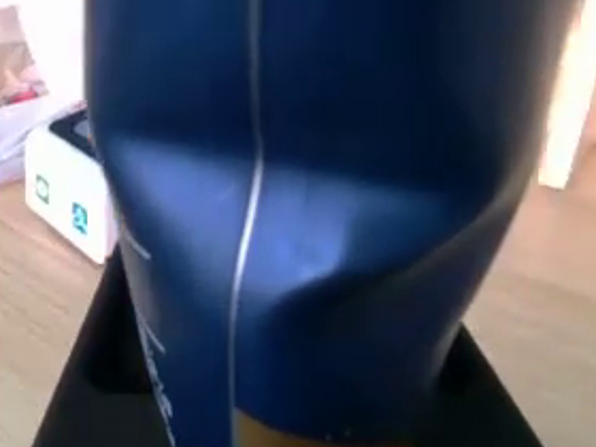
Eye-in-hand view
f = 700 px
viewer distance to pixel (254, 213): 5.2cm
measured distance pixel (290, 435) to pixel (39, 277): 35.2cm
depth reading for pixel (573, 113): 46.9cm
line length pixel (573, 230) to pixel (30, 220): 33.4cm
pixel (573, 230) distance from lens: 44.2cm
pixel (254, 213) to pixel (243, 77) dist: 1.1cm
